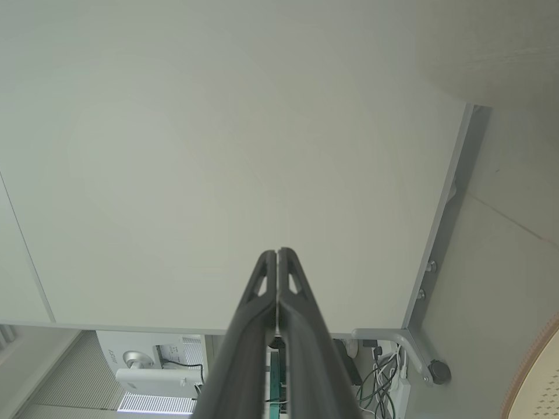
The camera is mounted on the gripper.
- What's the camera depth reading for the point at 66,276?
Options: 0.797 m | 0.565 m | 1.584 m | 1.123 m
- 0.797 m
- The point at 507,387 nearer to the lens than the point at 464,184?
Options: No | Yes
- Yes
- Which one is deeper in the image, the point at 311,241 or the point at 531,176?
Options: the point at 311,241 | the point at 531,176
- the point at 311,241
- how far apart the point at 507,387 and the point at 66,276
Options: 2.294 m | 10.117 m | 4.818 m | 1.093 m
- 1.093 m
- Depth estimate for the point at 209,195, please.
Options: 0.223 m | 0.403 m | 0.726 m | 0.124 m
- 0.726 m
